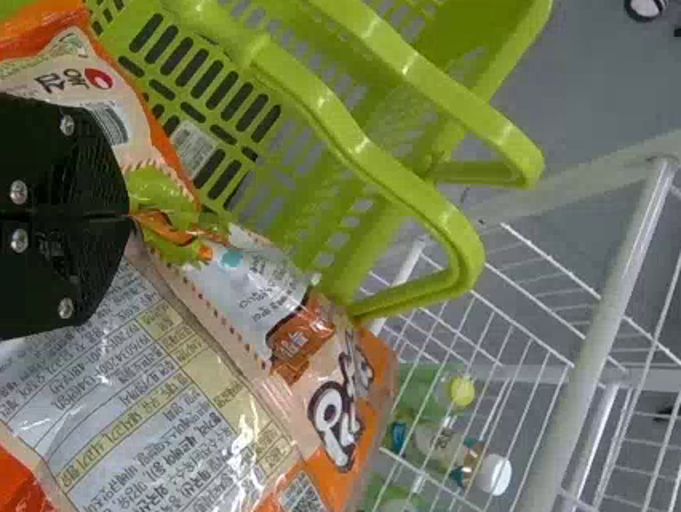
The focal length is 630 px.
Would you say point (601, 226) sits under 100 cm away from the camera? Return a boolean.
False
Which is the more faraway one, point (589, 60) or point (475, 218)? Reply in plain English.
From the camera's viewpoint, the farther of point (589, 60) and point (475, 218) is point (589, 60).
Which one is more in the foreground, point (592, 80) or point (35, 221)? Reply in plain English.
In the comparison between point (592, 80) and point (35, 221), the closer to the camera is point (35, 221).
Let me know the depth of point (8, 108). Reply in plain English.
From the lens, point (8, 108) is about 12.1 cm away.
